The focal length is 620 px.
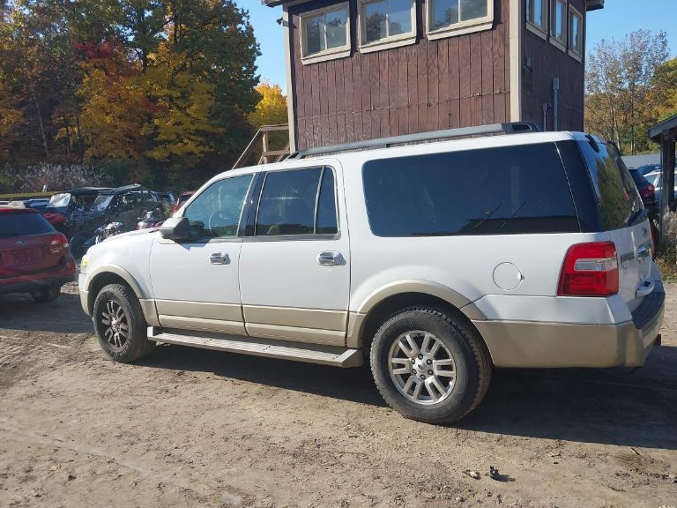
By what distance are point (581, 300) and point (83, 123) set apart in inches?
1456

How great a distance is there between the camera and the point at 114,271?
6.04 metres

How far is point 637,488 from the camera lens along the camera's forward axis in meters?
3.37

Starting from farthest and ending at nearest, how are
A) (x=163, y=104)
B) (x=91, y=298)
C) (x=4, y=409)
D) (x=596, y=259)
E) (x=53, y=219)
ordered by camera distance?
(x=163, y=104), (x=53, y=219), (x=91, y=298), (x=4, y=409), (x=596, y=259)

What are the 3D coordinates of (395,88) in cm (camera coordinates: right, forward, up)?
(124, 1359, 360)

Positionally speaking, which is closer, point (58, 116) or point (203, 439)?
point (203, 439)

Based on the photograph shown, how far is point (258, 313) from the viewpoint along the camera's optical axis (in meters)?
5.06

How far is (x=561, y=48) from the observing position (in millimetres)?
15090

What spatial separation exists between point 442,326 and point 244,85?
38.4m

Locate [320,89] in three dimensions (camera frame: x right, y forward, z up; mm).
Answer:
(-424, 14538, 3842)

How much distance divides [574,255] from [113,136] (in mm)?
35372

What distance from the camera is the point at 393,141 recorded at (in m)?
5.21

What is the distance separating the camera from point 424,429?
4284mm

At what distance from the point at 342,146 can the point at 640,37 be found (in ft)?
160

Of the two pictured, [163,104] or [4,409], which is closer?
[4,409]

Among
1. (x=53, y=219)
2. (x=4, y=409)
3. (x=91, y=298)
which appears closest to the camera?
(x=4, y=409)

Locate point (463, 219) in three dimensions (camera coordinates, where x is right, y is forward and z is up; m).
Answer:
(0.83, 4.17, 0.23)

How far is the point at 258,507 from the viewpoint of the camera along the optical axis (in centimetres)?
329

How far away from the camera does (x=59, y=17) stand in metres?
36.1

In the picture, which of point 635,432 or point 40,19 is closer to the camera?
point 635,432

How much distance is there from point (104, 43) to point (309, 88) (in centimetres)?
2497

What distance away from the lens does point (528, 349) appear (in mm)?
3942

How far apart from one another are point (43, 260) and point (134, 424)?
542 cm
